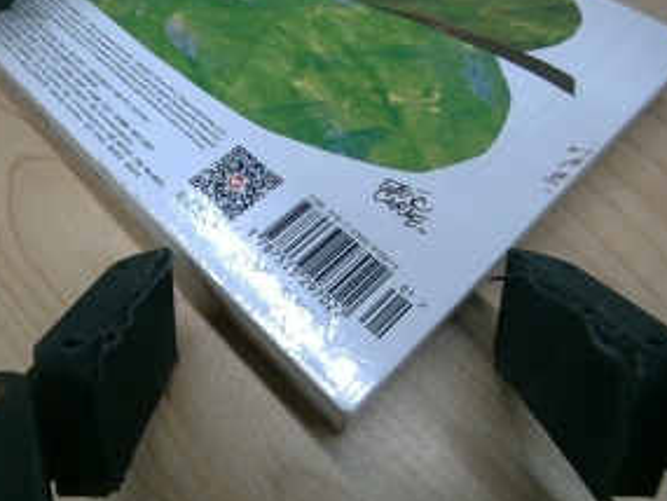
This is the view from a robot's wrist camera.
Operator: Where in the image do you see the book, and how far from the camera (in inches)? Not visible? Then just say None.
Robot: (326, 111), 4.4 inches
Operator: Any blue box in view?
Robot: no
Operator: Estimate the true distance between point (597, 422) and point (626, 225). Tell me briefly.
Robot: The distance separating point (597, 422) and point (626, 225) is roughly 3.1 inches.
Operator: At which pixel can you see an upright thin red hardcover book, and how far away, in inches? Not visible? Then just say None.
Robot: None
